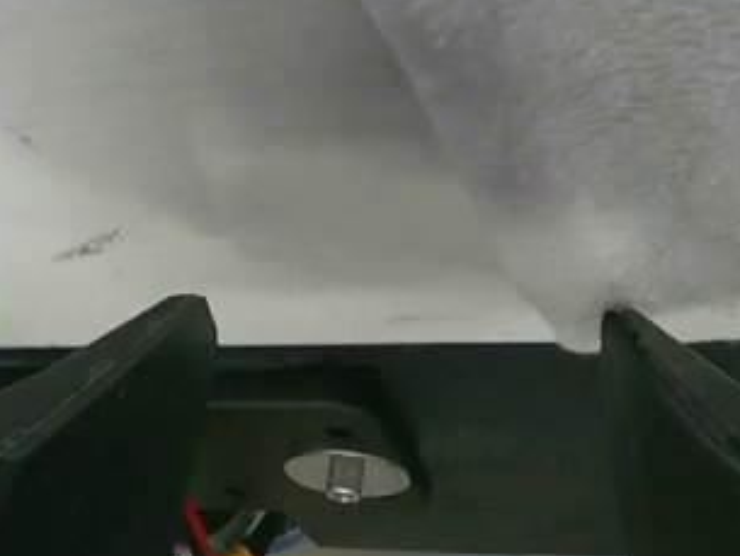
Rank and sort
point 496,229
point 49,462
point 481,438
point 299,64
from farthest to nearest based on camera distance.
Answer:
point 481,438, point 496,229, point 299,64, point 49,462

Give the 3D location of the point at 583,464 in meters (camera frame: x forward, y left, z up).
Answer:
(0.232, -0.052, -0.045)

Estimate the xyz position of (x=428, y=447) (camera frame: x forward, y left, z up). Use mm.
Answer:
(234, -14, -41)

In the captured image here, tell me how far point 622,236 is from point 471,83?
4.1 centimetres

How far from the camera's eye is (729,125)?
0.401 feet

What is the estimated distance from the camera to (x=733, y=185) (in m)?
0.133

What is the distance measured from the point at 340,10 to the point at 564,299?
0.073 meters

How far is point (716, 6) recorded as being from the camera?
105 millimetres

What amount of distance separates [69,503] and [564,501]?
0.184m

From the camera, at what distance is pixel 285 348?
205 mm

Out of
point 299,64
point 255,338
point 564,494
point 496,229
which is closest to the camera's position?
point 299,64

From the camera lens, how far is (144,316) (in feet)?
0.444

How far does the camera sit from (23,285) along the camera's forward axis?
188 millimetres

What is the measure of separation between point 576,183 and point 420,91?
2.8 centimetres

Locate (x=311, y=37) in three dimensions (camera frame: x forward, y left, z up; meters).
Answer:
(0.119, 0.007, 0.030)

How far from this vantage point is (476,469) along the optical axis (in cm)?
24.4

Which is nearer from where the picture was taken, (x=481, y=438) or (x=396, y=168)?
(x=396, y=168)

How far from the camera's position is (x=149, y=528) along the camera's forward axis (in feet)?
0.398

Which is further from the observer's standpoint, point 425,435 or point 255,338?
point 425,435

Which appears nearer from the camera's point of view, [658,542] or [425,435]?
[658,542]

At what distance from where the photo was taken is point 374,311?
0.179 metres

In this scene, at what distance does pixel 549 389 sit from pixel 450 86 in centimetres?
9.3

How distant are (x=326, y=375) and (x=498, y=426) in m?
0.043
